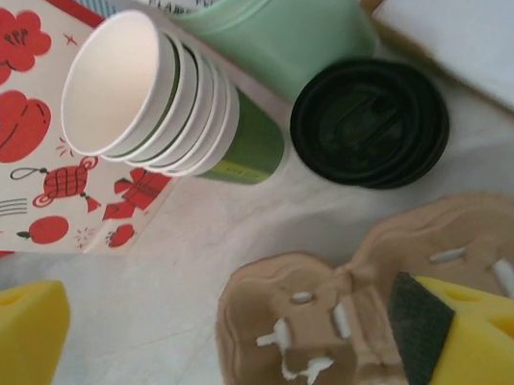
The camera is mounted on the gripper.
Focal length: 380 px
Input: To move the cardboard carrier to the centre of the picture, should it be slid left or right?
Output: left
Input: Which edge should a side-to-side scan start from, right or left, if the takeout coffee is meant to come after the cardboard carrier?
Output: right
